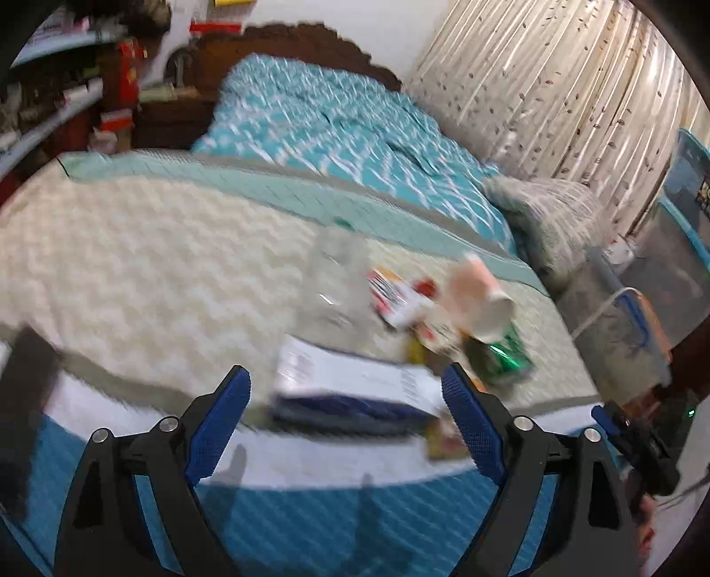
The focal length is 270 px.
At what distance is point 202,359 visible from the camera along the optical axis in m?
0.187

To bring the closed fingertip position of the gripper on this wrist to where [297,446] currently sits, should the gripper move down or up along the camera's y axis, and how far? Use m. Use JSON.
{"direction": "down", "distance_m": 0.074}

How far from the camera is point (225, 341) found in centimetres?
20.5

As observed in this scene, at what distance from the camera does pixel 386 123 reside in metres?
1.268

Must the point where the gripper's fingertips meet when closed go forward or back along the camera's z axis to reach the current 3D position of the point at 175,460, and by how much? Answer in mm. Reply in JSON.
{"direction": "back", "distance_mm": 78}

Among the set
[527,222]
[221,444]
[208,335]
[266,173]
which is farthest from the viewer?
[527,222]

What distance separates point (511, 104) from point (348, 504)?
1.885 metres

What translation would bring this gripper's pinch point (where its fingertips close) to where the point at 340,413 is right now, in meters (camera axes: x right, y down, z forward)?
(-0.005, 0.042, 0.039)

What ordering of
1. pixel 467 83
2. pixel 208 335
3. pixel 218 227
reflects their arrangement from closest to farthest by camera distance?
pixel 208 335, pixel 218 227, pixel 467 83

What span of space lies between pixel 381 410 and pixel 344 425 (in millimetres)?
30

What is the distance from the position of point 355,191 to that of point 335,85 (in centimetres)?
154.0

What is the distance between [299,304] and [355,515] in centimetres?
19.8

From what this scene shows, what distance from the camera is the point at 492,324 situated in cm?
24.9

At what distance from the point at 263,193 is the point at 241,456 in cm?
35.0

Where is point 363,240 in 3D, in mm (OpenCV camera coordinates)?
(23, -86, 402)

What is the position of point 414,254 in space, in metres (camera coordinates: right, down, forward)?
(0.107, -0.069, 0.427)

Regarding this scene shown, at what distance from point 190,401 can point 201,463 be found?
0.408 feet

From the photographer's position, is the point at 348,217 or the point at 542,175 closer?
the point at 348,217

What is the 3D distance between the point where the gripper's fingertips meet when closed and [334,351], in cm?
6.2

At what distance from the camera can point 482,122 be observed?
4.332ft

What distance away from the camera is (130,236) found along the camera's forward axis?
23.4cm

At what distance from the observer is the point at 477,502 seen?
0.588 ft

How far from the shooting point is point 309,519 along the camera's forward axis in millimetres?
139

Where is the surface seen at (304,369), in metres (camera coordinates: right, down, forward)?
(-0.028, 0.046, 0.170)

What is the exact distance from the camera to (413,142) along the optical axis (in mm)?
1046

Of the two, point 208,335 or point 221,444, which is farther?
point 208,335

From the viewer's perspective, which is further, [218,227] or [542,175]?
[542,175]
